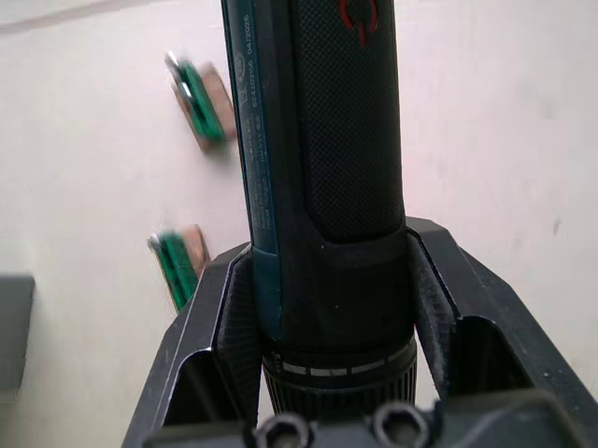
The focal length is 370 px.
The distance from the camera to the surface at (358, 336) is 7.5 centimetres.
The distance between the lens and the surface at (332, 312) is 7.4 centimetres.
The depth at the surface at (202, 341) is 6.3 centimetres.
